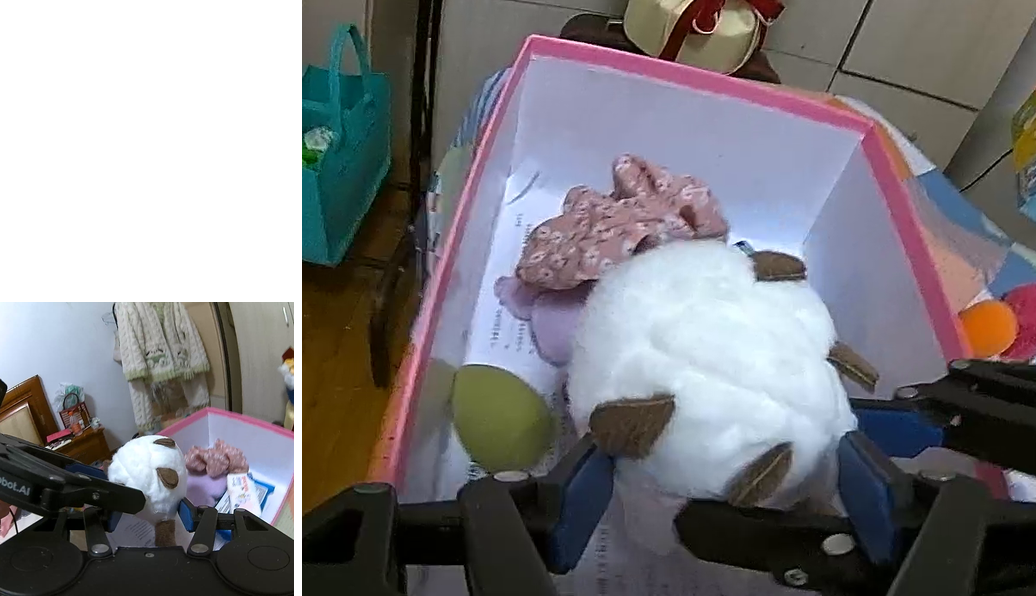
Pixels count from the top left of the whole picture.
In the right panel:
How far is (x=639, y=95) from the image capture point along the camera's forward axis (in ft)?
1.111

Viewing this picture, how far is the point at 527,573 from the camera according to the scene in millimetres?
74

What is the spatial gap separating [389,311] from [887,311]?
90.0 centimetres

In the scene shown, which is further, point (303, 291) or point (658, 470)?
point (303, 291)

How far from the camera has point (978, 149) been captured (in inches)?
47.82

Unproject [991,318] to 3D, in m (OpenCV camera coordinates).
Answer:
(0.219, 0.014, 0.401)

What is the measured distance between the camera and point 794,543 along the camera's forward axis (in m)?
0.135

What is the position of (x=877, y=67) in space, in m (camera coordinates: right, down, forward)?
(0.379, -0.429, 1.091)

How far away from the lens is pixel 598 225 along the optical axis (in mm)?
268

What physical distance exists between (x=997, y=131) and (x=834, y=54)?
1.287 feet

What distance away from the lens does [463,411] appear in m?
0.251

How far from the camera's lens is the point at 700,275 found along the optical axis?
0.532 ft

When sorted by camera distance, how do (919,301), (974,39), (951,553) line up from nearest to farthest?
(951,553)
(919,301)
(974,39)

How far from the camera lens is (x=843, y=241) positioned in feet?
1.191

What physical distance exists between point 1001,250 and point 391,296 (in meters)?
0.898

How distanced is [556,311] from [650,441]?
16.7 centimetres

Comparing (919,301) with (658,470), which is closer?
(658,470)
